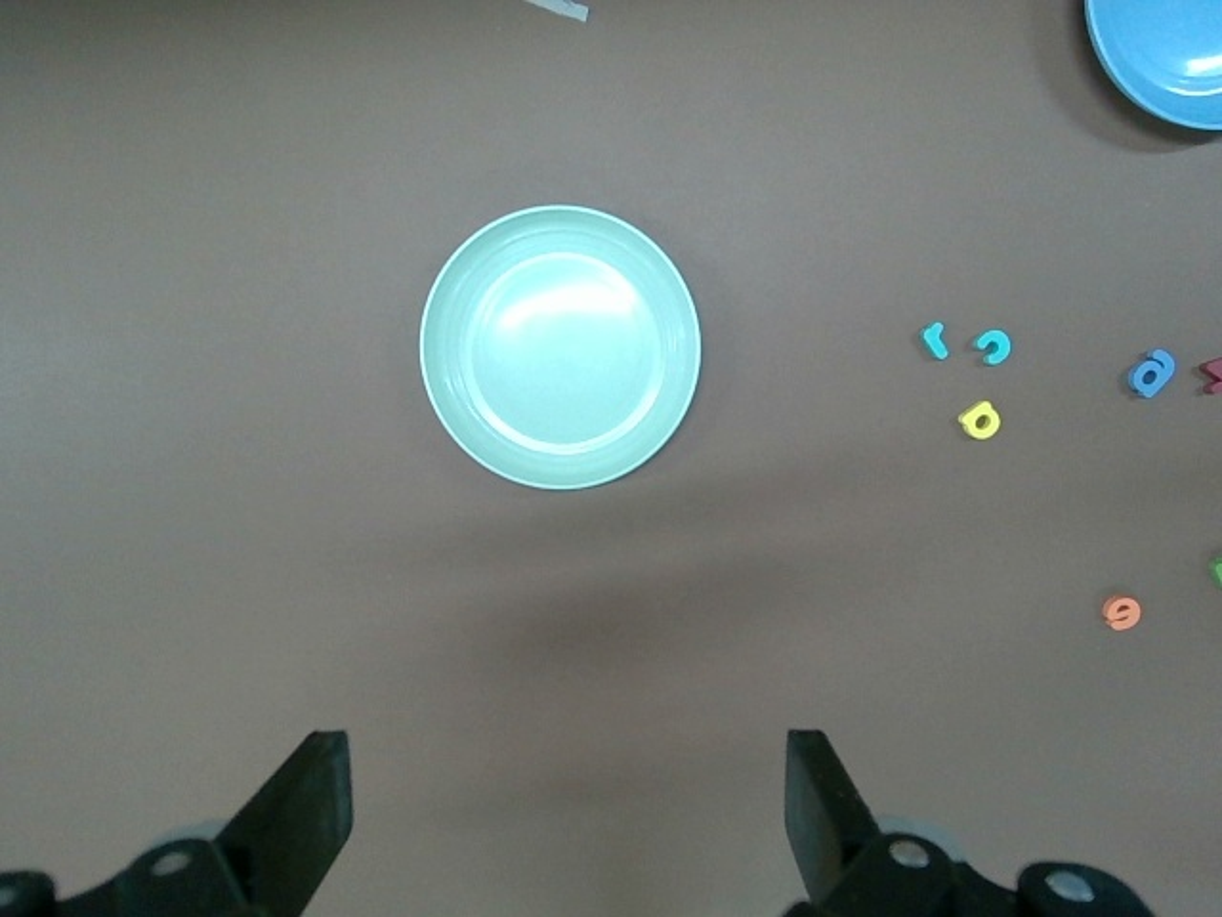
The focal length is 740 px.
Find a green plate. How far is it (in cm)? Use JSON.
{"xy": [558, 329], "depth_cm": 53.5}
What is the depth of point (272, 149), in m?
0.522
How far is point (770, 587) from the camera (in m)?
0.573
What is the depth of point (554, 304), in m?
0.532
